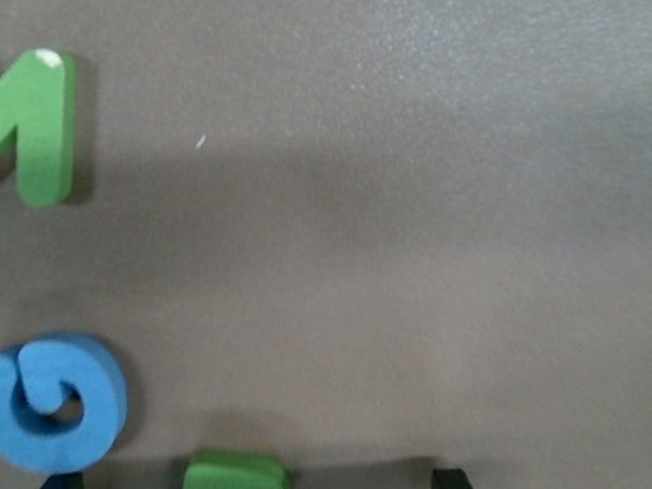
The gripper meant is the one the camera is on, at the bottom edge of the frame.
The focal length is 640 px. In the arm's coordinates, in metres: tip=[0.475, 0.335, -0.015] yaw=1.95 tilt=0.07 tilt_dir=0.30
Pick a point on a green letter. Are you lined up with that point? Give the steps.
Green letter: at (23, 112)
Going straight down, the gripper lands at: (258, 486)
Offset right in the image ≈ -0.042 m
Offset up in the image ≈ 0.093 m
Image right, in the arm's axes = (cos(yaw), sin(yaw)) = (cos(1.95), sin(1.95)) = (-0.370, 0.929)
Image up, in the arm's axes = (-sin(yaw), cos(yaw)) = (-0.929, -0.370)
Move = offset right · image right + offset up · image up = -0.042 · (-0.370, 0.929) + 0.093 · (-0.929, -0.370) = (-0.071, -0.073) m
Target = tip + move = (0.475, 0.335) + (-0.071, -0.073) = (0.404, 0.262) m
Distance to move = √((-0.071)² + (-0.073)²) = 0.102 m
Lined up (within 0.02 m)? 0.102 ≥ 0.02, so no
